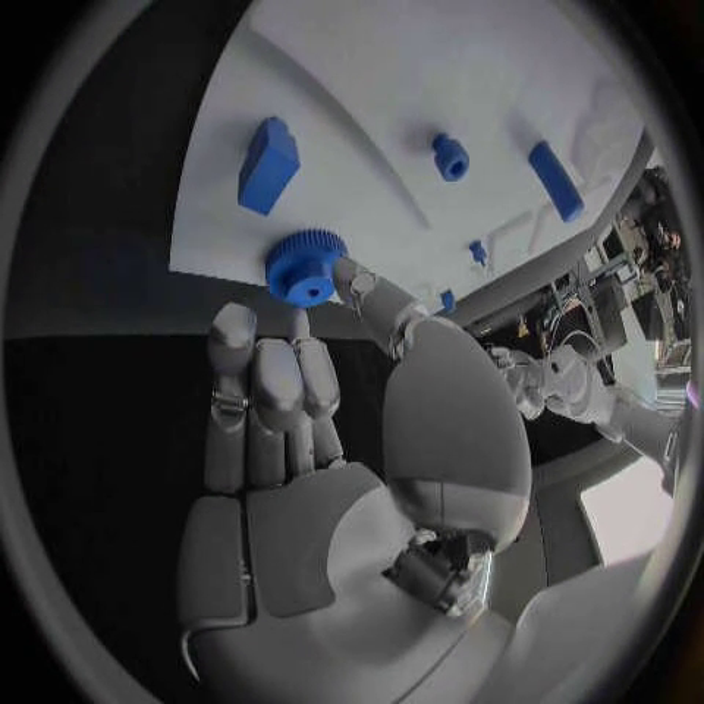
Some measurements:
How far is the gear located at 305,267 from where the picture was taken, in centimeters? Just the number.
11.7
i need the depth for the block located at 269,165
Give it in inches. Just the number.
1.8
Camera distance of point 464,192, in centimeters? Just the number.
9.7
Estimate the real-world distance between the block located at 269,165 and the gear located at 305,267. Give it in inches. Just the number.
2.8
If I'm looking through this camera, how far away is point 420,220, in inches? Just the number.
4.9
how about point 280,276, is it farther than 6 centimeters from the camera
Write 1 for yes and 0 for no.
1
